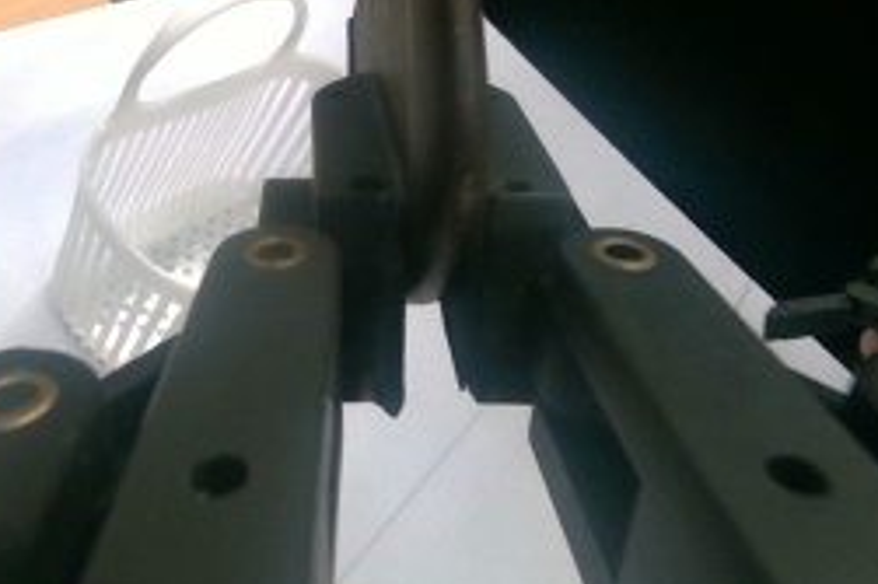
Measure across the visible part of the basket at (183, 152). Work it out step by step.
Real span ≈ 15.1 cm
Edges: (59, 312), (306, 12)
Span in the image = sqrt((306 - 59)^2 + (312 - 12)^2) = 389 px
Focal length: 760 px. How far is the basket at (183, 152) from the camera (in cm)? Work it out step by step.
Distance = focal length * real span / span in the image = 760 * 15.1 / 389 = 29.5 cm
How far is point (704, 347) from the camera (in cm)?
6.5
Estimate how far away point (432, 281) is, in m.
0.091
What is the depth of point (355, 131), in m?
0.102
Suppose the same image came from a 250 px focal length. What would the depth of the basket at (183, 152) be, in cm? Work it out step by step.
Distance = focal length * real span / span in the image = 250 * 15.1 / 389 = 9.7 cm
